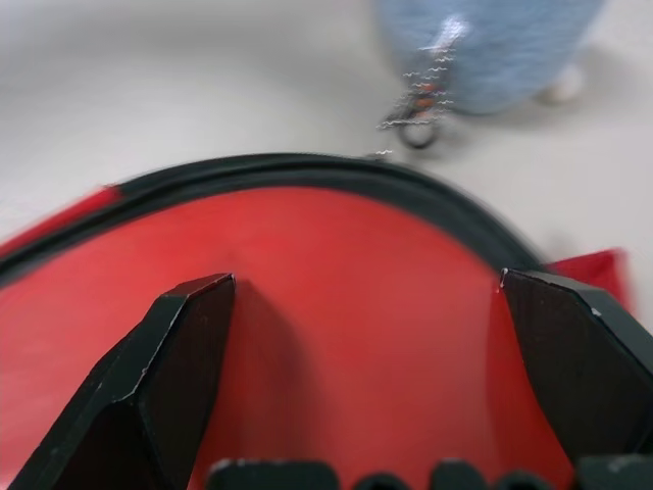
Q: how far away is the spot at pixel column 442, row 147 from the camera in this shot
A: Its depth is about 13.9 centimeters.
Q: From where this photo was taken, how far away is the spot at pixel column 224, row 383?
A: Around 8.8 centimeters.
Q: Next, the distance between the spot at pixel column 224, row 383 and the spot at pixel column 243, row 321.
A: 1.5 centimeters or so.
